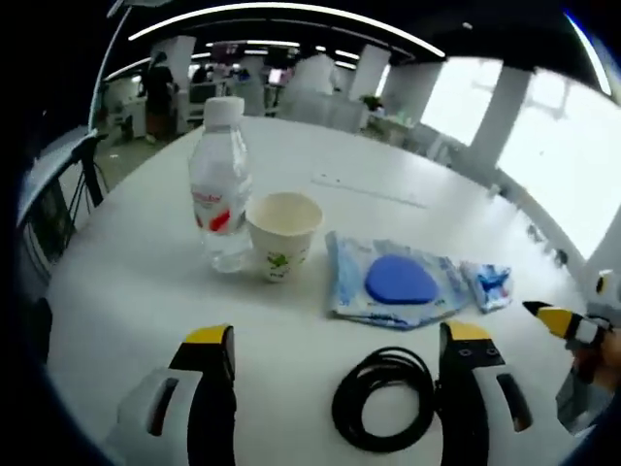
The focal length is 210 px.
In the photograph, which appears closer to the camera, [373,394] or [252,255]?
[373,394]

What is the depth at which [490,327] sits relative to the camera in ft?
0.792

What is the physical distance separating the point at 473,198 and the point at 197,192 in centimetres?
98.2

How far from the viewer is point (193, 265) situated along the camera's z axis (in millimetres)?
206

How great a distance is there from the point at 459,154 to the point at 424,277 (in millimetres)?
2830

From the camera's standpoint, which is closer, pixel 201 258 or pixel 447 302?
pixel 201 258

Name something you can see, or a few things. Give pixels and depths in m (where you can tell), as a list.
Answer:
- paper cup (282,233)
- coiled black cable (381,398)
- small blue packet (488,284): 0.286 m
- clear water bottle (220,184)
- white table (126,282)

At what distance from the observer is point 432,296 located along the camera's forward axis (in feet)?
0.826

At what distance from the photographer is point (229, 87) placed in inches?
83.34

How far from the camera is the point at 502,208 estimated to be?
88.6 centimetres

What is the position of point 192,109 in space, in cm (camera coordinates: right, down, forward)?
(-178.2, -168.7, 182.8)

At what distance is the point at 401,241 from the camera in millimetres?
346

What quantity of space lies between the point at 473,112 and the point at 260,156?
3.485 m

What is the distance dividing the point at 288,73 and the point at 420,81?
3042mm

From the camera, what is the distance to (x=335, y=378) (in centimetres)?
16.2

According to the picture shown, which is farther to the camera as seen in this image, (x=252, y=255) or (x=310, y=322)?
(x=252, y=255)

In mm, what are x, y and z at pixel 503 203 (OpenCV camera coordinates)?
(1180, -244, 1019)

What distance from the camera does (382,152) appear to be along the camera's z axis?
2.539ft
